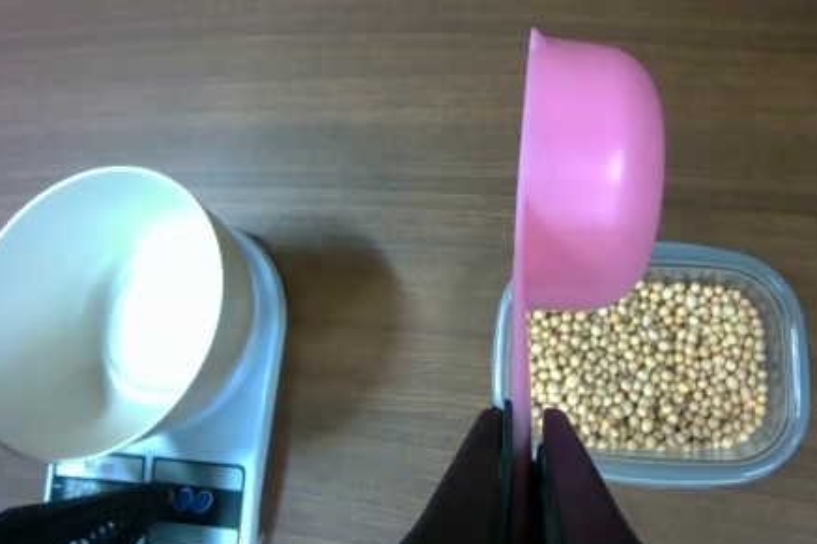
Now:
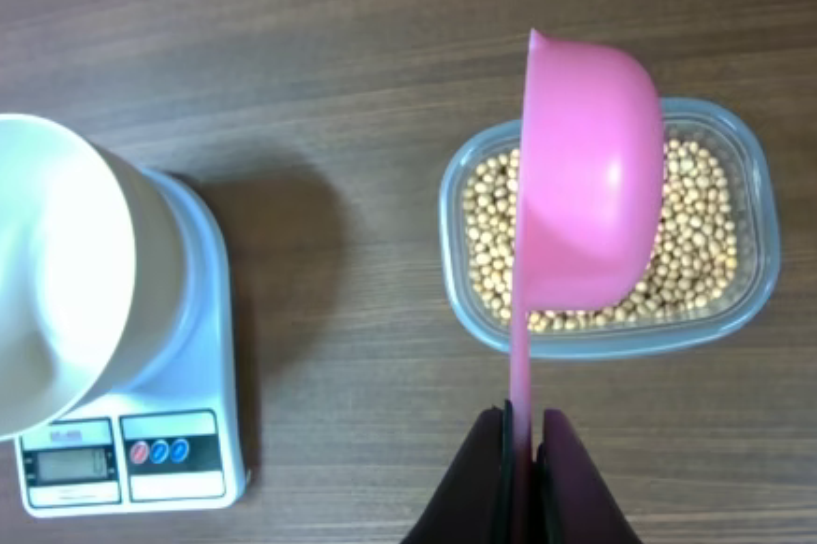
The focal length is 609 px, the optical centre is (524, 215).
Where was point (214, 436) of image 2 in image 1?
[238, 493]
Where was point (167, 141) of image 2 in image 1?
[253, 206]
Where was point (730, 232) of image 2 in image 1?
[762, 381]
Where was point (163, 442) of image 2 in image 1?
[189, 490]
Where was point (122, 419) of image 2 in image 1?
[156, 461]
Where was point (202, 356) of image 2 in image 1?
[245, 412]
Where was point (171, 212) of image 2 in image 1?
[248, 269]
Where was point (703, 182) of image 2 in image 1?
[742, 329]
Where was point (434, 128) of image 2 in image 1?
[497, 235]
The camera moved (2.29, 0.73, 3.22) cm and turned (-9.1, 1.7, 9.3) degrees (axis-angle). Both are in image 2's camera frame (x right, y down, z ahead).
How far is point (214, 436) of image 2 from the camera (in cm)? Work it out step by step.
Match in image 1: (238, 493)
Lens distortion: small
With the camera's turn undone = (238, 493) rotated by (9.1, -1.7, -9.3) degrees = (273, 427)
Shift in x = 273 − 214 = 59 px
Pixels from centre = 273 − 524 = -251 px
Depth = (focal length × move right − pixels from centre × move ahead) / shift = (609 × 2.29 − (-251) × 3.22) / 59 = (1394.61 − (-808.22)) / 59 = 2202.83 / 59 = 37.3 cm
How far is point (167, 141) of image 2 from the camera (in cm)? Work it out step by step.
Match in image 1: (253, 206)
Lens distortion: small
With the camera's turn undone = (253, 206) rotated by (9.1, -1.7, -9.3) degrees = (223, 155)
Shift in x = 223 − 167 = 56 px
Pixels from centre = 223 − 524 = -301 px
Depth = (focal length × move right − pixels from centre × move ahead) / shift = (609 × 2.29 − (-301) × 3.22) / 56 = (1394.61 − (-969.22)) / 56 = 2363.83 / 56 = 42.2 cm
